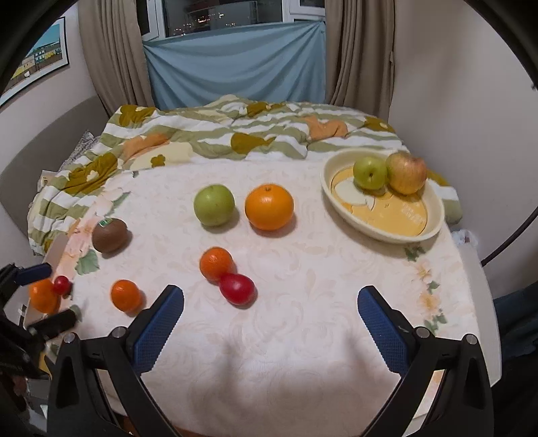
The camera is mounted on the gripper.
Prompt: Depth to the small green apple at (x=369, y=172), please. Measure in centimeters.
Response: ~26.0 cm

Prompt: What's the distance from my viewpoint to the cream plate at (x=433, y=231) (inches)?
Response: ~7.8 in

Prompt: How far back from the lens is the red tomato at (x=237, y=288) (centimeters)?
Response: ~18.5 cm

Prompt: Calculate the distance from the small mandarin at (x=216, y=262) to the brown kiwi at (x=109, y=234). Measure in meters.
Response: ~0.172 m

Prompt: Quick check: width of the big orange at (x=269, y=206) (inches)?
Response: ~2.2 in

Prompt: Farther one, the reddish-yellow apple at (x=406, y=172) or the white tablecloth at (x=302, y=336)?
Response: the reddish-yellow apple

